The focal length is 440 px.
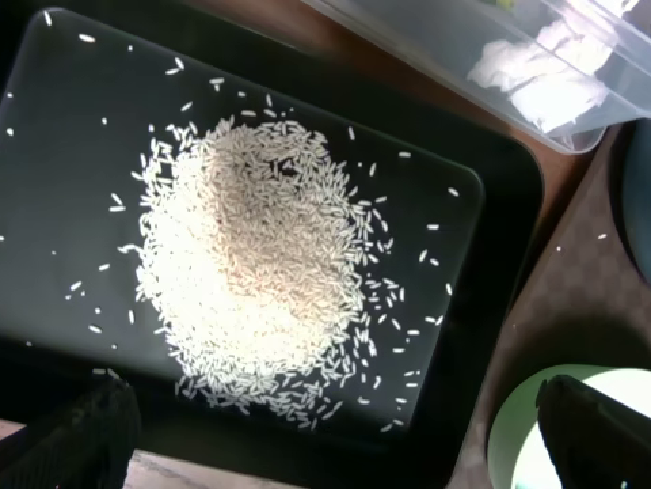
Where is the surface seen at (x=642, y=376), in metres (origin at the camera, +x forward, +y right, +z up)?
(0.218, 0.161, -0.067)

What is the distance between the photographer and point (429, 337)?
0.814 feet

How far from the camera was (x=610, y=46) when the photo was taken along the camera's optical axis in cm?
15.2

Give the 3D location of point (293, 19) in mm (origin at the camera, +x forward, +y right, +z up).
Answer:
(229, -16, 117)

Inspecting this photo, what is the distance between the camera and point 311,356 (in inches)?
9.34

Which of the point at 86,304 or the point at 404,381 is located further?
the point at 404,381

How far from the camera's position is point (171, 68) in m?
0.221

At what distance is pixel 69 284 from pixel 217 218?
0.078 meters

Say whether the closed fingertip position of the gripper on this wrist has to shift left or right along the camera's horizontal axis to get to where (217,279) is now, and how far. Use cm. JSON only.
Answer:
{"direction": "left", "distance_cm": 5.6}

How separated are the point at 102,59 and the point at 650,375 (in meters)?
0.316

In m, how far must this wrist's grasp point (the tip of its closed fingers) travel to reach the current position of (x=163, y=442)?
0.143

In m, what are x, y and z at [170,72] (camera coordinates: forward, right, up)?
(0.221, -0.077, 0.086)

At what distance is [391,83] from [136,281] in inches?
6.64

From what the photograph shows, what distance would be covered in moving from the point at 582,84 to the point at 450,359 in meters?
0.148

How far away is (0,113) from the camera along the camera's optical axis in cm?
20.9

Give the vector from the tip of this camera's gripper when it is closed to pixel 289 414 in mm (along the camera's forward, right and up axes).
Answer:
(142, -21, -58)

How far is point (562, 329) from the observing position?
0.861 ft

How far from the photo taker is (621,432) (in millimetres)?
69

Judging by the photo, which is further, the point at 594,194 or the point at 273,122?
the point at 594,194

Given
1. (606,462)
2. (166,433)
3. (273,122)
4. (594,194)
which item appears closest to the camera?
(606,462)

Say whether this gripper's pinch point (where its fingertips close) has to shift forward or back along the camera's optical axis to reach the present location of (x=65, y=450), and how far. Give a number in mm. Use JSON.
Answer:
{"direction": "back", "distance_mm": 23}

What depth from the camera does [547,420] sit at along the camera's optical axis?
0.304 feet

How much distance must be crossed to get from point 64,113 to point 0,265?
0.079 meters

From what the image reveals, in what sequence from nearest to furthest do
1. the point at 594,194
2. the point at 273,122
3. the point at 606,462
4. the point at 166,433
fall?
1. the point at 606,462
2. the point at 166,433
3. the point at 273,122
4. the point at 594,194

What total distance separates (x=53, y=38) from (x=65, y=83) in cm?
2.1

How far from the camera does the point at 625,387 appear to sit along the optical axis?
219 mm

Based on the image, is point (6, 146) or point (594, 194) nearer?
point (6, 146)
